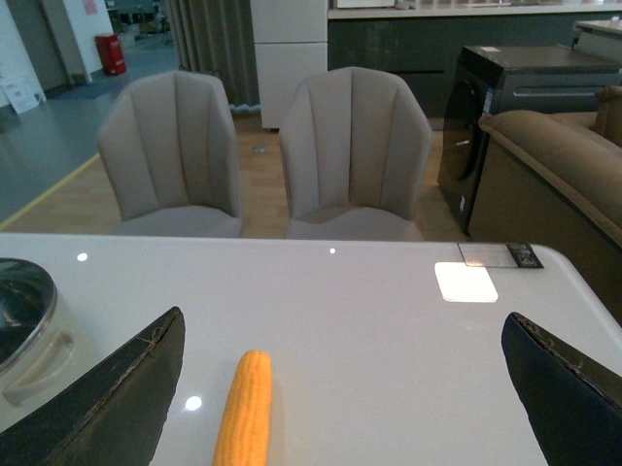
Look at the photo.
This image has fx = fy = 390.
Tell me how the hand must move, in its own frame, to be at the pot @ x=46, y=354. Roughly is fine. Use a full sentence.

In the end effector's own frame, reaching the pot @ x=46, y=354 takes a move of 27 cm to the left, 22 cm down and 19 cm forward.

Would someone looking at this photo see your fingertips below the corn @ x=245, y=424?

No.

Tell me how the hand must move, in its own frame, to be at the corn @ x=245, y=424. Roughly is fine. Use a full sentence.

In the end effector's own frame, reaching the corn @ x=245, y=424 takes a move of 7 cm to the left, 27 cm down and 16 cm forward.

